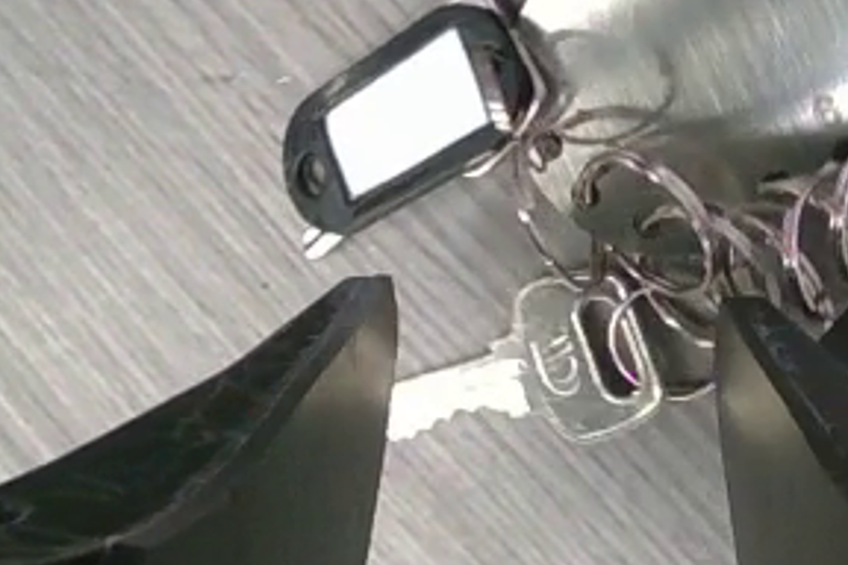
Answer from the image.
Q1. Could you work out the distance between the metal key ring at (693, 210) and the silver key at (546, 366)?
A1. 35 mm.

